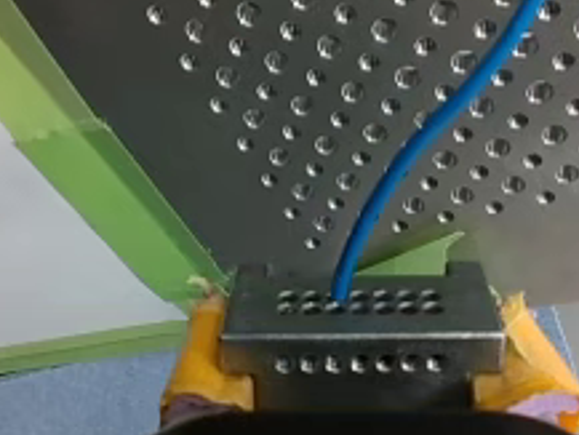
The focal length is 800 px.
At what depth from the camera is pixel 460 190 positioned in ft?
1.033

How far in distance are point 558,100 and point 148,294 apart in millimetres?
225

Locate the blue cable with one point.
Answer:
[470, 92]

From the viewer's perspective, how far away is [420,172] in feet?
1.002

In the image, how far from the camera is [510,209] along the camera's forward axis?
1.025 ft

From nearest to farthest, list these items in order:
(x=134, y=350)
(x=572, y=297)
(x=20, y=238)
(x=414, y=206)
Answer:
(x=414, y=206) → (x=572, y=297) → (x=20, y=238) → (x=134, y=350)

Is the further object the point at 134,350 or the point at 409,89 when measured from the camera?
the point at 134,350

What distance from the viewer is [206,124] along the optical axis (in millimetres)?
307

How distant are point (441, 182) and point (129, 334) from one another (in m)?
0.212

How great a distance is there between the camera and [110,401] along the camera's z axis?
1.614ft

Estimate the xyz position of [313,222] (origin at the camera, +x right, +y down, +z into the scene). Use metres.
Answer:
(0.010, 0.002, 0.338)

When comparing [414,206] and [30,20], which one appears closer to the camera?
[30,20]

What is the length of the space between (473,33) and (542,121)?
4.4 centimetres

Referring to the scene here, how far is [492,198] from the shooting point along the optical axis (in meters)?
0.310

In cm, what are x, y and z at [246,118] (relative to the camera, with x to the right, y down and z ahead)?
(-1.6, -3.7, 30.3)

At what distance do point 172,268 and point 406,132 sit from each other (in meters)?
0.142

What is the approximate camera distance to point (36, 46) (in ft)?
0.964

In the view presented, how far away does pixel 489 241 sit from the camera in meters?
0.329
